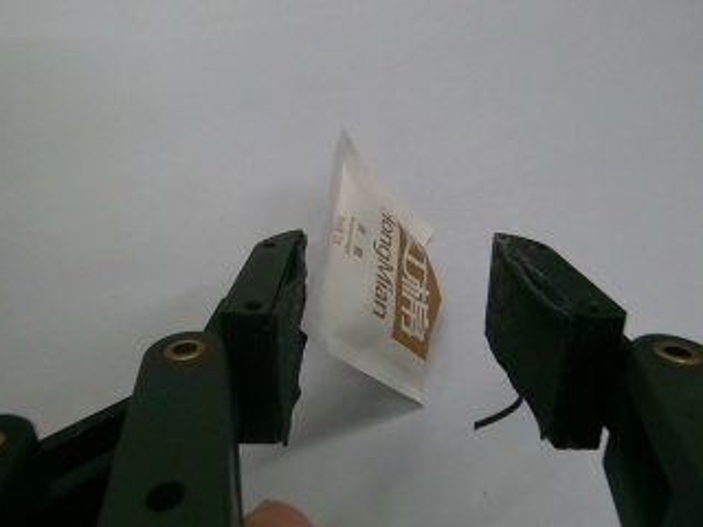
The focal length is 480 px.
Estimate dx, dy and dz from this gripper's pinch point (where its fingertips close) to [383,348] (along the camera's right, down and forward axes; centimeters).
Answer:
(-0.1, 2.1, 2.0)

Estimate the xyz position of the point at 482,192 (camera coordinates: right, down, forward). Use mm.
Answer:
(50, -28, 184)

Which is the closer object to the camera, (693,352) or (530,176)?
(693,352)

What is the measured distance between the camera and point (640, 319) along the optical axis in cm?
15.6

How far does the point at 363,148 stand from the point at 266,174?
0.136ft

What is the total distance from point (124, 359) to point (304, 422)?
0.166 ft

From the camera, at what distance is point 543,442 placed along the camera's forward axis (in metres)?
0.13

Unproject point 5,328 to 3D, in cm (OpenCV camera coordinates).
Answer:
(-9.3, 1.7, 12.7)

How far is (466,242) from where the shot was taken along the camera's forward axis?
167mm

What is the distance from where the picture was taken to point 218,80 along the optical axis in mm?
208

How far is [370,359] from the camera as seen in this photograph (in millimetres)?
128

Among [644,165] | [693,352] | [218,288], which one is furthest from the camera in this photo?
[644,165]

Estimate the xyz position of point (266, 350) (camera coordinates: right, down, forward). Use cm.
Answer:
(-1.3, 1.4, 7.5)

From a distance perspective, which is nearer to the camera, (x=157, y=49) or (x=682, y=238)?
(x=682, y=238)

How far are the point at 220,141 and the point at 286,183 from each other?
3.3 centimetres

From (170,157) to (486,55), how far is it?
0.17 metres

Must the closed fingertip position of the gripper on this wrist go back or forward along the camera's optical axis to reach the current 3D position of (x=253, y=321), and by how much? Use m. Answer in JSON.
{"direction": "back", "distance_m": 0.038}

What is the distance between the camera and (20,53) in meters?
0.20

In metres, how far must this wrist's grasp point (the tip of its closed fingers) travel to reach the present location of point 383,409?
0.04

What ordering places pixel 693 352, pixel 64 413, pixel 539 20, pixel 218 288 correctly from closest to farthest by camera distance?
pixel 693 352 < pixel 64 413 < pixel 218 288 < pixel 539 20

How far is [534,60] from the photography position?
0.833 ft

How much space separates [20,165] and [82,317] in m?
0.07

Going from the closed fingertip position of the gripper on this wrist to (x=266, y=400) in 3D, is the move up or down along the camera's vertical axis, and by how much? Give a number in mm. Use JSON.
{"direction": "down", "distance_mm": 20}

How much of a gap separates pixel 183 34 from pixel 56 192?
113 millimetres

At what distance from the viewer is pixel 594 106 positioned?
0.764 feet

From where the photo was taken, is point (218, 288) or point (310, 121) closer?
point (218, 288)

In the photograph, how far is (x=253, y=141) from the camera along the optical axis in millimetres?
186
